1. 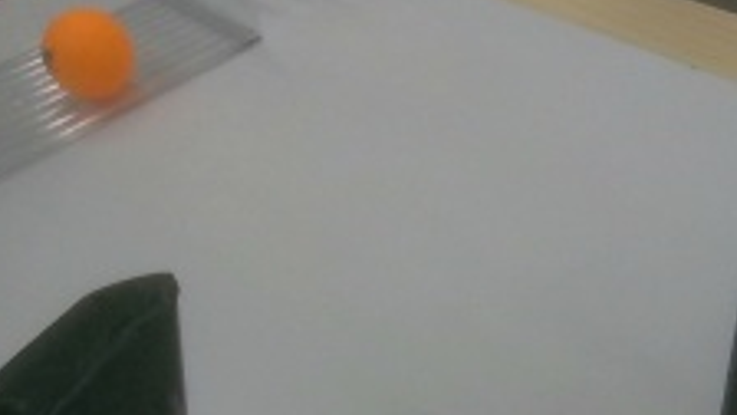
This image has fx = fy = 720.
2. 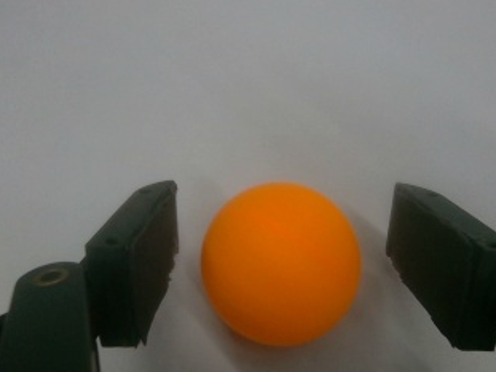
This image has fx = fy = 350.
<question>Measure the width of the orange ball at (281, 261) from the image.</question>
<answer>3.9 centimetres</answer>
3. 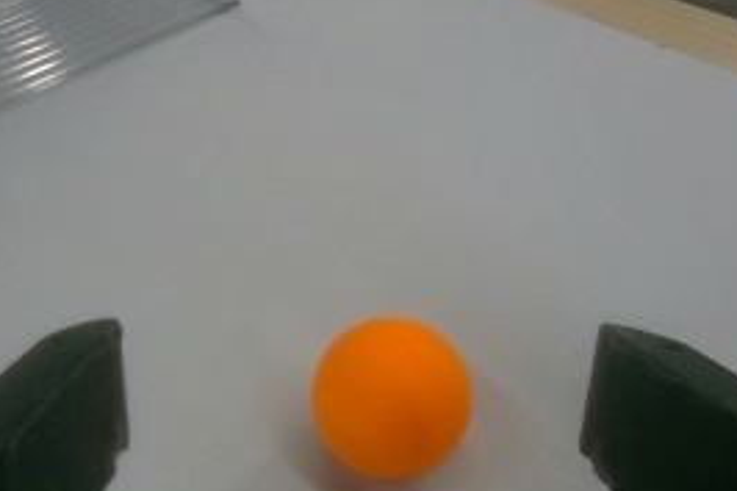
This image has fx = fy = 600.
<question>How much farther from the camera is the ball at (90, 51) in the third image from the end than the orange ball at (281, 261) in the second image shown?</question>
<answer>23.9 centimetres</answer>
